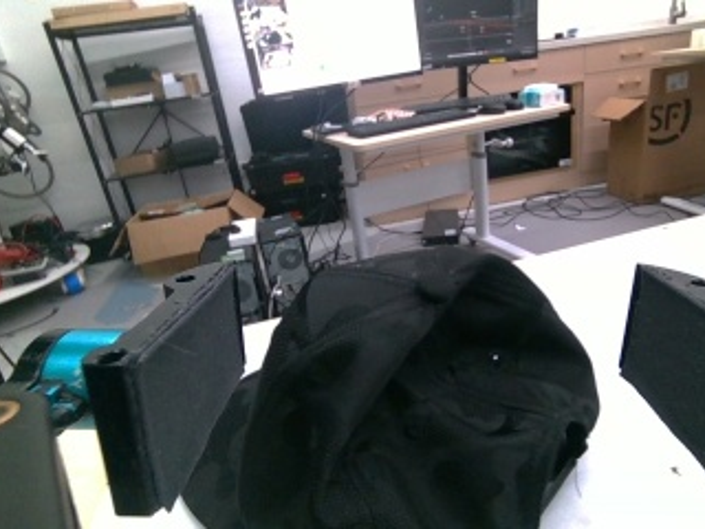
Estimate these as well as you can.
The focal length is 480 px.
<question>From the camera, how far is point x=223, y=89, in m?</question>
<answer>2.951 m</answer>
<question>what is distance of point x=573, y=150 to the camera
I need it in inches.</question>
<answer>107.7 in</answer>
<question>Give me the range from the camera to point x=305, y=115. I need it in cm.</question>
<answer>280.7 cm</answer>
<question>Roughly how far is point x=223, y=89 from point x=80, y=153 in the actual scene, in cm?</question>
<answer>92.9 cm</answer>
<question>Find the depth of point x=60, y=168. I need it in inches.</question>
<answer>116.4 in</answer>
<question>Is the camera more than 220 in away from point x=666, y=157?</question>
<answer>no</answer>
